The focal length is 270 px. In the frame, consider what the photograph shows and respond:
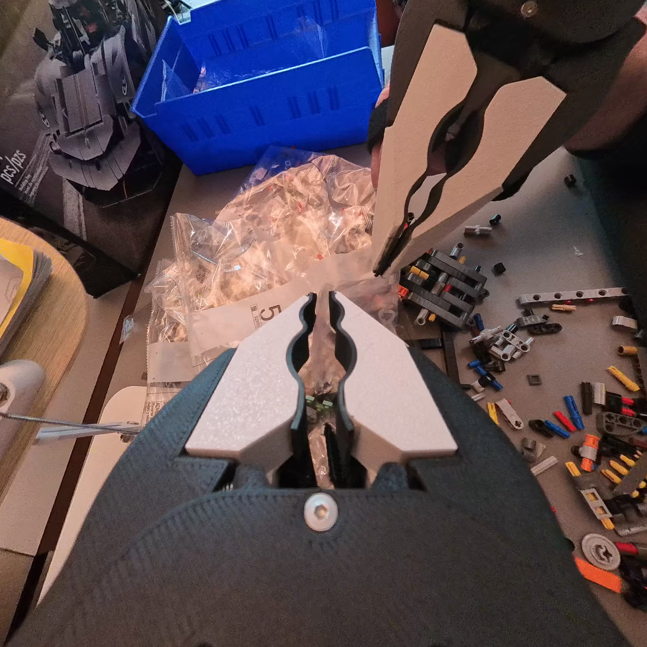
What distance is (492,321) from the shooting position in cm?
24.5

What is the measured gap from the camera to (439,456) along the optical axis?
0.063m

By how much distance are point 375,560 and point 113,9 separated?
556 mm

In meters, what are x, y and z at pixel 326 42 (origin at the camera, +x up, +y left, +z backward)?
(0.410, -0.004, -0.397)

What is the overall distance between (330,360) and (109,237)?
11.94 inches

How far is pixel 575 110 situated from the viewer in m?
0.111

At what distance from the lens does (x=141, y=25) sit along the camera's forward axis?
35.7cm

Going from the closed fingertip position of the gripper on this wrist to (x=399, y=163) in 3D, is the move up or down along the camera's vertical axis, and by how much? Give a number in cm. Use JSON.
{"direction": "up", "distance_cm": 5.6}

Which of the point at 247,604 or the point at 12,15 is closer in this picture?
the point at 247,604

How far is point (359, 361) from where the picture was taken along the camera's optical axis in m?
0.089

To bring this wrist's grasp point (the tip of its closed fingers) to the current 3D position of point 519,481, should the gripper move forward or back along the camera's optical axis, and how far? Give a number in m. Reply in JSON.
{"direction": "back", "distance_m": 0.094}

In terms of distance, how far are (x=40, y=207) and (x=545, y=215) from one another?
0.487 meters

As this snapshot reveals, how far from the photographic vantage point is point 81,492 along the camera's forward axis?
26.6 cm

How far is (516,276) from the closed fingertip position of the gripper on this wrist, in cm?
21.0

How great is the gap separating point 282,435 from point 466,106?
15.9 cm

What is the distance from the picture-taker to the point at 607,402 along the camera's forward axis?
0.661 feet

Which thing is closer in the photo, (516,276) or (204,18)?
(516,276)

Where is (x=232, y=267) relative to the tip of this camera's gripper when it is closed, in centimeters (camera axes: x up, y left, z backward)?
(4.0, 9.1, -11.7)

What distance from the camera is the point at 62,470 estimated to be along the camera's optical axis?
283 millimetres

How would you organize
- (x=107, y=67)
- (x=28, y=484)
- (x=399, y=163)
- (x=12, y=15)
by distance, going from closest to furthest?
(x=399, y=163) < (x=12, y=15) < (x=28, y=484) < (x=107, y=67)

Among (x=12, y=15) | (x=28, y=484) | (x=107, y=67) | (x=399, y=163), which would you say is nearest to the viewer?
(x=399, y=163)

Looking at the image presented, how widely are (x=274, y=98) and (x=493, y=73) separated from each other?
267 mm

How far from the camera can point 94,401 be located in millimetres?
305

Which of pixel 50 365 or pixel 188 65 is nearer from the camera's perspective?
pixel 50 365

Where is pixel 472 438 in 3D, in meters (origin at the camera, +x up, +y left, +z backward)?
(-0.028, -0.036, -0.066)

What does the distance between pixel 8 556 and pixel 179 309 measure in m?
0.285

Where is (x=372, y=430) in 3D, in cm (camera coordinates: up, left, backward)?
(-2.7, -1.2, -6.7)
